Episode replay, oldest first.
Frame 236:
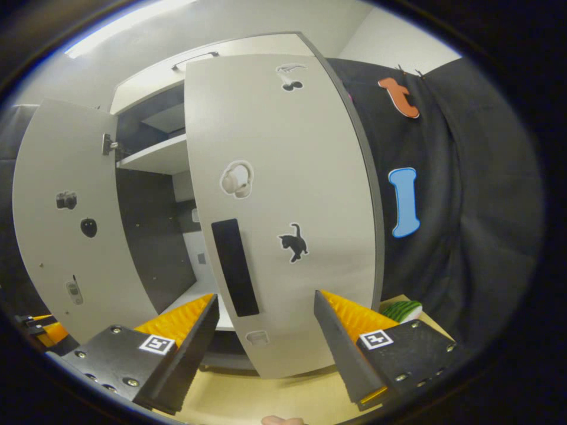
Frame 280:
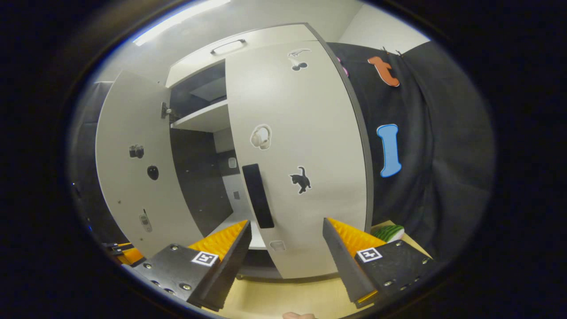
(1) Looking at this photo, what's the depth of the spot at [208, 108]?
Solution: 288 millimetres
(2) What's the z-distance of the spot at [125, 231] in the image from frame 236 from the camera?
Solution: 273 millimetres
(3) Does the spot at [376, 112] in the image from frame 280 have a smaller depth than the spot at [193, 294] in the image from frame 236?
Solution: Nope
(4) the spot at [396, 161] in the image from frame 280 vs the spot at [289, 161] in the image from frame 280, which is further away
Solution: The spot at [396, 161] in the image from frame 280
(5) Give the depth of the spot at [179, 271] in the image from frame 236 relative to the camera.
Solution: 454 millimetres
